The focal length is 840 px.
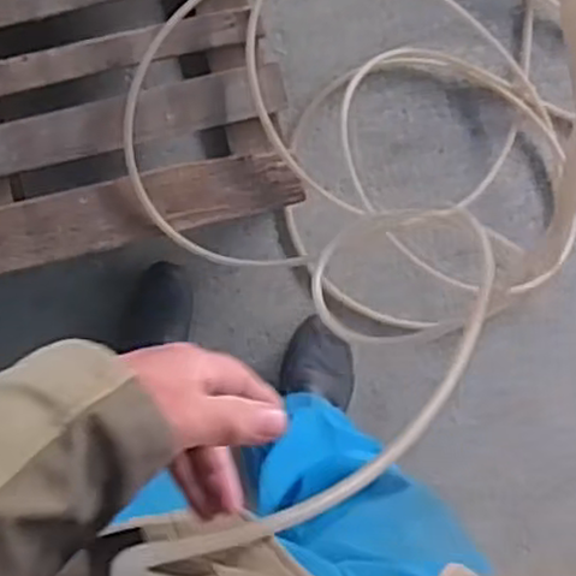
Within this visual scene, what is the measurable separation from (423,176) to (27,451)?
3.211ft

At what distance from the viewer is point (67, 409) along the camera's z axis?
0.425 m

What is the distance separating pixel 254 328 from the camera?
4.219 feet

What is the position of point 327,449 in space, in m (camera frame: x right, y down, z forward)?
(0.044, 0.198, 1.105)

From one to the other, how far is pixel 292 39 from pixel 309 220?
274 millimetres

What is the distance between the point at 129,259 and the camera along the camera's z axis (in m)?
1.234

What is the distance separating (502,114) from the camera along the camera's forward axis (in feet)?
4.169

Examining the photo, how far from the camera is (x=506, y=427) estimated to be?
1.351 m

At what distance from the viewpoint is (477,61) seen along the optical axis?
1.255 metres

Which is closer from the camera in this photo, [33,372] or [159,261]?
[33,372]

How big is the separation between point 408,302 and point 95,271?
1.542ft

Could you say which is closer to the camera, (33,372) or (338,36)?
(33,372)

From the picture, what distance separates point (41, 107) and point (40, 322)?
1.087 feet

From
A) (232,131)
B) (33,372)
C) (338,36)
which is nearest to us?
(33,372)

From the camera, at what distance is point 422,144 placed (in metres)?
1.282

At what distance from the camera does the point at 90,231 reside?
1.117m

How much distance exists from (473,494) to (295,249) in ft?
1.481

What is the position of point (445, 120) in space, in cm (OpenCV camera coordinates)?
(23.0, -25.2, 127.6)

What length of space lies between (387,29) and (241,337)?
1.670 feet

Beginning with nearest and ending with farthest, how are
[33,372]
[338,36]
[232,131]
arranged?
[33,372]
[232,131]
[338,36]

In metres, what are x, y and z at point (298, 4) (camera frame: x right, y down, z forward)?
(0.017, -0.426, 1.230)

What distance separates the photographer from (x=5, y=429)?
1.346ft
